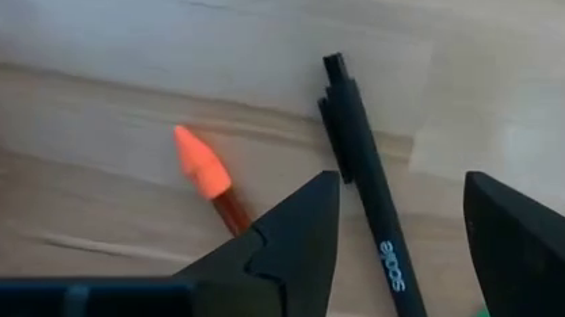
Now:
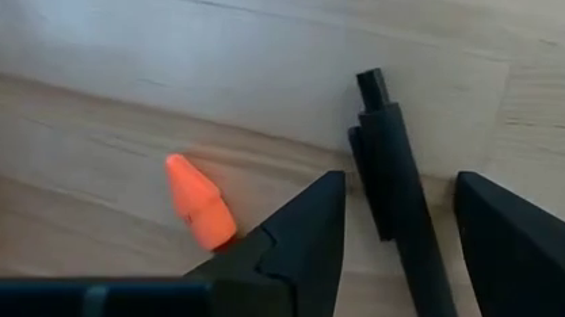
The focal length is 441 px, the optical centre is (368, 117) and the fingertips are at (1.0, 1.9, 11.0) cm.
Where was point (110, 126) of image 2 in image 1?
[117, 106]
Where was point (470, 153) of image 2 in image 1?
[408, 113]
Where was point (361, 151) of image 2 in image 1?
[328, 116]
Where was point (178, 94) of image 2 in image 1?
[176, 77]
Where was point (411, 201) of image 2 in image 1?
[367, 155]
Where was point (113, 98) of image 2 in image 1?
[119, 82]
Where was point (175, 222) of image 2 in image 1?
[181, 181]
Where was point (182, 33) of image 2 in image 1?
[177, 28]
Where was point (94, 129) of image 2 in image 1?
[102, 108]
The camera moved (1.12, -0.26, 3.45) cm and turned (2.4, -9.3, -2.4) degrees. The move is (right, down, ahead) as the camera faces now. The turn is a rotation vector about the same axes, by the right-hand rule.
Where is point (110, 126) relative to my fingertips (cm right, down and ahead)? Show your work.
Match in image 1: (117, 106)
Lens distortion: small
With the camera's turn undone = (117, 106) rotated by (-2.4, 9.3, 2.4) degrees = (205, 116)
Shift in x = 205 − 110 = 95 px
Pixels from centre = 205 − 368 = -163 px
Depth = (focal length × move right − pixels from centre × move ahead) / shift = (441 × 1.12 − (-163) × 3.45) / 95 = (493.92 − (-562.35)) / 95 = 1056.27 / 95 = 11.1 cm
Right of the camera = (x − centre x) × depth / focal length = (110 − 368) × 11.1 / 441 = -6.5 cm
Down from the camera = (y − centre y) × depth / focal length = (126 − 117) × 11.1 / 441 = 0.2 cm
Offset = (right, down, depth) − fingertips = (-6.5, 0.2, 11.1) − (1.0, 1.9, 11.0) = (-7.5, -1.7, 0.1) cm
Between the fingers? no
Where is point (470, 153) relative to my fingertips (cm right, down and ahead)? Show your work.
Match in image 1: (408, 113)
Lens distortion: small
With the camera's turn undone = (408, 113) rotated by (-2.4, 9.3, 2.4) degrees = (482, 135)
Shift in y = 135 − 153 = -18 px
Pixels from centre = 135 − 117 = 18 px
Depth = (focal length × move down − pixels from centre × move ahead) / shift = (441 × (-0.26) − 18 × 3.45) / (-18) = (-114.66 − 62.1) / (-18) = -176.76 / (-18) = 9.8 cm
Right of the camera = (x − centre x) × depth / focal length = (470 − 368) × 9.8 / 441 = 2.3 cm
Down from the camera = (y − centre y) × depth / focal length = (153 − 117) × 9.8 / 441 = 0.8 cm
Offset = (right, down, depth) − fingertips = (2.3, 0.8, 9.8) − (1.0, 1.9, 11.0) = (1.3, -1.1, -1.2) cm
Between the fingers? maybe
